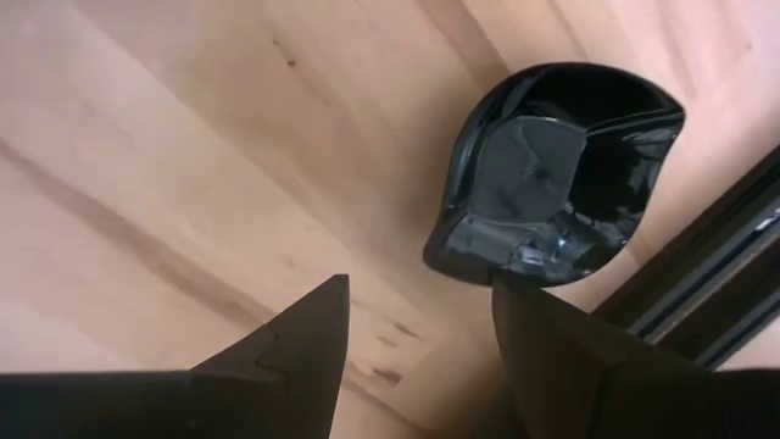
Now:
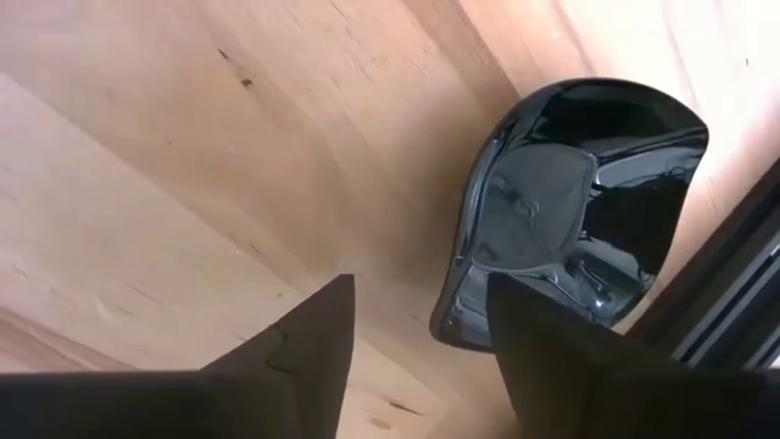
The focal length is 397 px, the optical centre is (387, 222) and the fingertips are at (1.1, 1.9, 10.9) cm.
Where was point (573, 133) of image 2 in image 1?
[560, 109]
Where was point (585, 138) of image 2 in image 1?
[572, 114]
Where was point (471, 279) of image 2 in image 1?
[464, 224]
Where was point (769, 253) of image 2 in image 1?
[754, 227]
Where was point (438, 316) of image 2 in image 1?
[428, 248]
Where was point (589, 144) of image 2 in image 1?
[576, 119]
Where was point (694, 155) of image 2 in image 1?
[671, 133]
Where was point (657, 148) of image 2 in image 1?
[638, 125]
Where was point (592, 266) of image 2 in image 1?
[575, 226]
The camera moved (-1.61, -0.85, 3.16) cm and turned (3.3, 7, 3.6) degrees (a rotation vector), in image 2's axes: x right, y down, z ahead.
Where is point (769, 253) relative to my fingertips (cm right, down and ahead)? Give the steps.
Same point in image 1: (754, 227)
Lens distortion: small
Without the rotation = (754, 227) rotated by (-3.3, -7, -3.6) degrees = (673, 229)
Parallax in x = 673 - 769 = -96 px
Pixels from centre = 673 - 387 = 286 px
Depth = (focal length · move right - pixels from centre · move ahead) / parallax = (397 · (-1.61) - 286 · 3.16) / (-96) = (-639.17 - 903.76) / (-96) = -1542.93 / (-96) = 16.1 cm
Right of the camera ≈ 15.7 cm
Down from the camera ≈ 1.3 cm
From the fingertips = (right, down, depth) - fingertips = (15.7, 1.3, 16.1) - (1.1, 1.9, 10.9) = (14.6, -0.6, 5.2) cm
Between the fingers? no
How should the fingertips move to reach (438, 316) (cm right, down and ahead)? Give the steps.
Same point in image 1: (428, 248)
Lens distortion: small
Without the rotation = (428, 248) rotated by (-3.3, -7, -3.6) degrees = (382, 270)
Parallax in x = 382 - 438 = -56 px
Pixels from centre = 382 - 387 = -5 px
Depth = (focal length · move right - pixels from centre · move ahead) / parallax = (397 · (-1.61) - (-5) · 3.16) / (-56) = (-639.17 - (-15.8)) / (-56) = -623.37 / (-56) = 11.1 cm
Right of the camera = (x - centre x) · depth / focal length = (438 - 387) · 11.1 / 397 = 1.4 cm
Down from the camera = (y - centre y) · depth / focal length = (316 - 222) · 11.1 / 397 = 2.6 cm
From the fingertips = (right, down, depth) - fingertips = (1.4, 2.6, 11.1) - (1.1, 1.9, 10.9) = (0.3, 0.7, 0.2) cm
Between the fingers? yes
